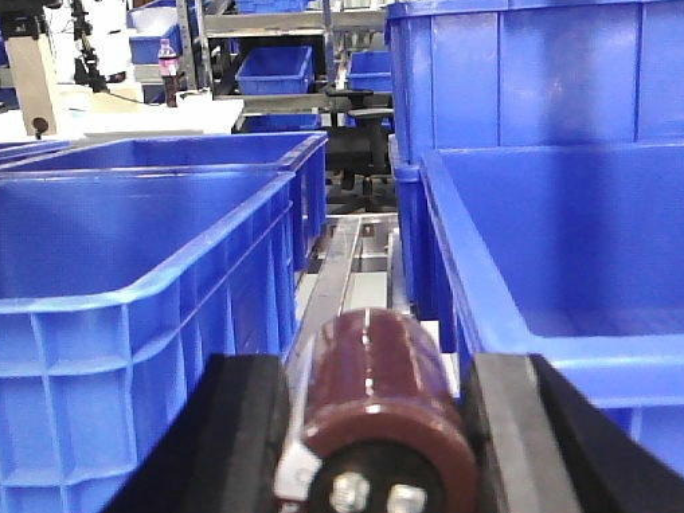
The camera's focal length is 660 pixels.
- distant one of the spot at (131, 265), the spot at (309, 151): spot at (309, 151)
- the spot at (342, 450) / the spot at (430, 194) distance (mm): 390
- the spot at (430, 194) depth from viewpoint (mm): 473
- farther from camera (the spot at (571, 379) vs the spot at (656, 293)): spot at (656, 293)
